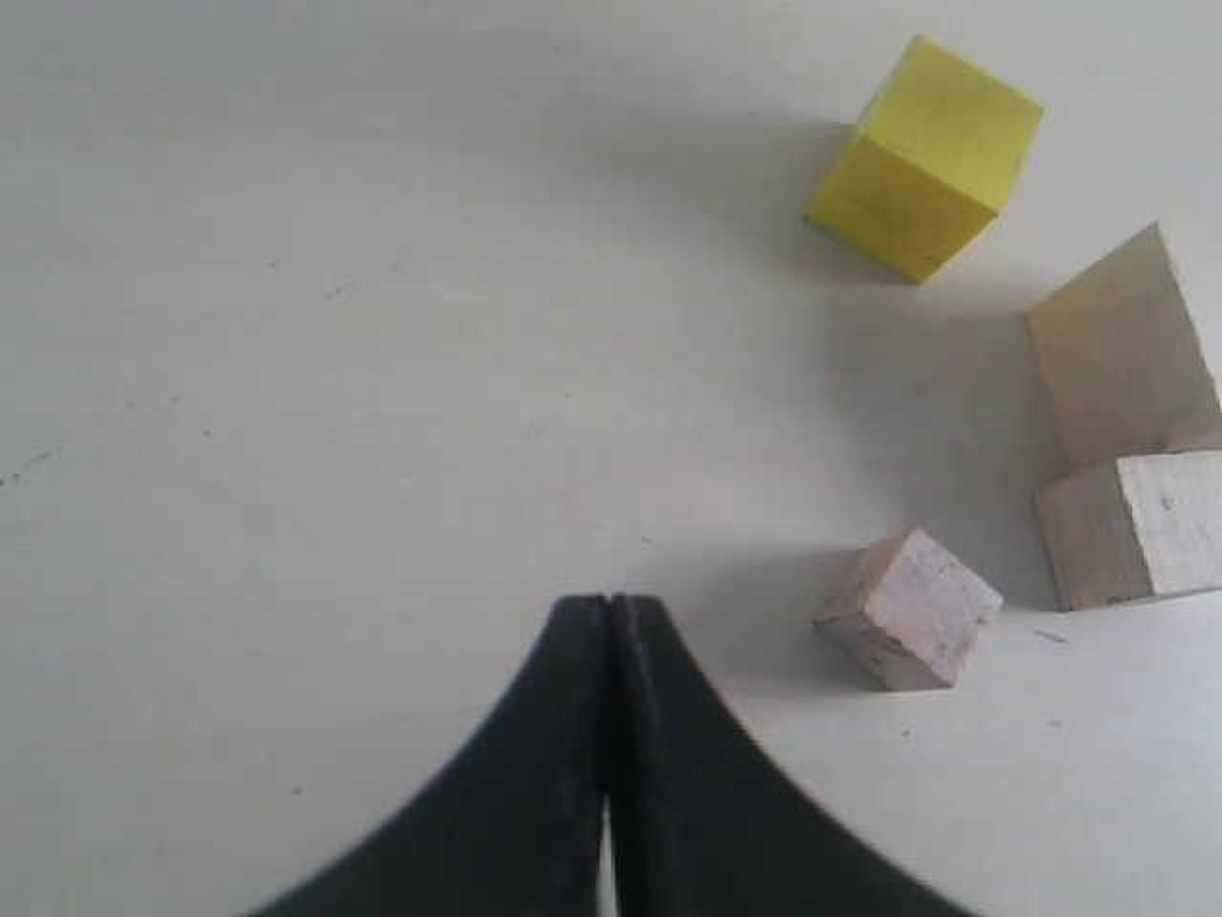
[request] Ignore everything else; how wide is the smaller plain wood cube near (905, 610)? Roughly is fine.
[reply] I'd estimate 2 in.
[request] Is the yellow cube near (923, 176)'s width under 3 in?
[reply] Yes
